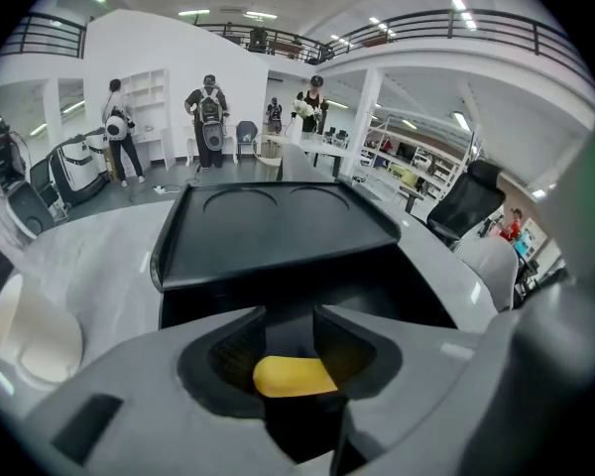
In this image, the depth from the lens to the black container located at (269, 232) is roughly 5 inches.
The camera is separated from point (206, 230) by 5 inches.
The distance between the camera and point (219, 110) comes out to 68 inches.
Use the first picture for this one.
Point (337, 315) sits 3 inches from the camera.
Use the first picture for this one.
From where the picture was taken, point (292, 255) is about 5 inches away.
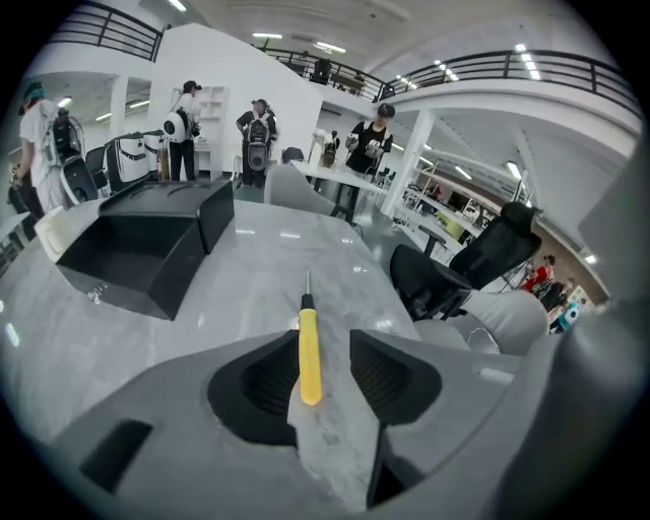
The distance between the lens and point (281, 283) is 8 inches.
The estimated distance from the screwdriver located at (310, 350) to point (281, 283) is 4 inches.
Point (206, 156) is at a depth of 95 inches.
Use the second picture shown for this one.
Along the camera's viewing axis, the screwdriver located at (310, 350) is 5 inches out.
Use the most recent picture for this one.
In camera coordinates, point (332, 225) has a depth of 15 inches.
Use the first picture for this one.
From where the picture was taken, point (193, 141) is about 87 inches away.
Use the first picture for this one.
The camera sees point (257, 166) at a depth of 105 inches.
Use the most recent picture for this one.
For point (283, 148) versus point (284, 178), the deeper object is point (283, 148).
